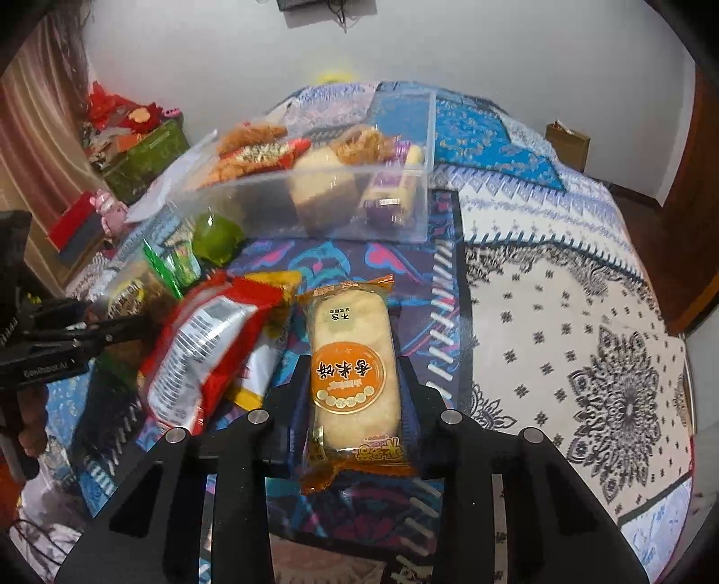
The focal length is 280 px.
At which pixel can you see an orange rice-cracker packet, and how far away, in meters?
(351, 373), 0.104 meters

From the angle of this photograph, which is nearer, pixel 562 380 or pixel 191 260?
pixel 562 380

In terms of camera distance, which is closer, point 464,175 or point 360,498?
point 360,498

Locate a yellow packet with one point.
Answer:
[265, 382]

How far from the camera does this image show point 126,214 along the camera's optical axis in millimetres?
781

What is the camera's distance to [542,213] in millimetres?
201

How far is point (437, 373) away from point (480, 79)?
1.379 meters

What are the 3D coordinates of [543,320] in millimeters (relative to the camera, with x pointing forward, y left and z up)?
(130, -109, -13)

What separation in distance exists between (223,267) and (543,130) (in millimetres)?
1544

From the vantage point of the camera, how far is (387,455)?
84 millimetres

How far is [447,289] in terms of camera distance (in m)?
0.169

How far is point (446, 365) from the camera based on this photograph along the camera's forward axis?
0.137 meters

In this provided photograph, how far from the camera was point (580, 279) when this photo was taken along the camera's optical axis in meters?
0.154

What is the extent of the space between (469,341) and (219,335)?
13.3cm

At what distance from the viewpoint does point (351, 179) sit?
0.170 m

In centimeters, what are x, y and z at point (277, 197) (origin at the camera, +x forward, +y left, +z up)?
(20.0, 5.8, 7.8)

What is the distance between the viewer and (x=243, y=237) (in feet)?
0.831

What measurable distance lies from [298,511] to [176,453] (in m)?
0.075

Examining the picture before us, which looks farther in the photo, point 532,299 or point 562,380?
point 532,299
